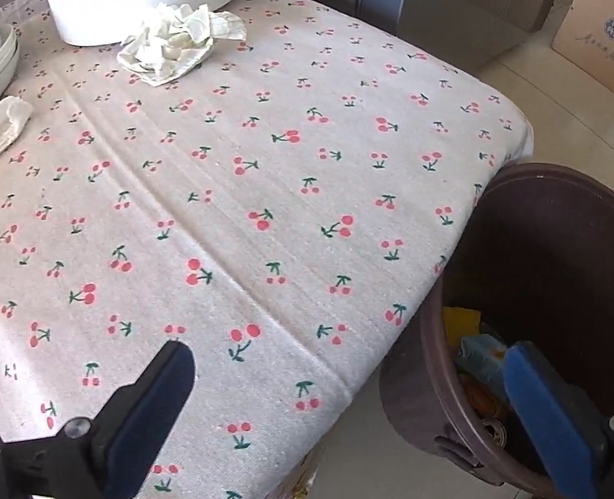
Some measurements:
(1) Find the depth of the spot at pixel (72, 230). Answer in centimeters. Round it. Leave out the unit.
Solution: 20
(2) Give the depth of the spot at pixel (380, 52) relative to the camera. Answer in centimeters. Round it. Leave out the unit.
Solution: 29
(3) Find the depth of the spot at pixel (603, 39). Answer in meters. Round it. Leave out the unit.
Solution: 0.75
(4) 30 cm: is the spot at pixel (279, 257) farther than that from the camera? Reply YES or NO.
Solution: NO
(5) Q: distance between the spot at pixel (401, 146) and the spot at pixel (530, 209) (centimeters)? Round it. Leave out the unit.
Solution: 16
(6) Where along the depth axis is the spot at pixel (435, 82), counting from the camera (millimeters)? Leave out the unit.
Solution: 271
